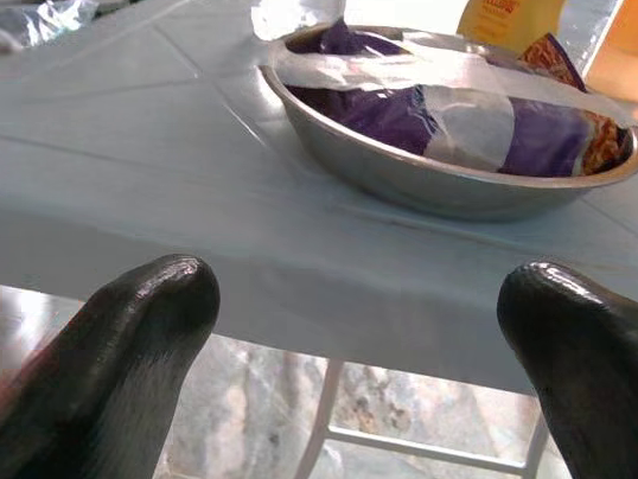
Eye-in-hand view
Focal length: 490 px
### Of the two, the spot at (x=388, y=476) and the spot at (x=410, y=310), which is closest to the camera? Return JSON.
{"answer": "spot at (x=410, y=310)"}

### How far is the spot at (x=594, y=270) from me, looking through this camera? Measure in cm. Return JSON.
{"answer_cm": 17.1}

### The spot at (x=71, y=145) further away than the spot at (x=158, y=345)? Return JSON.
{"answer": true}

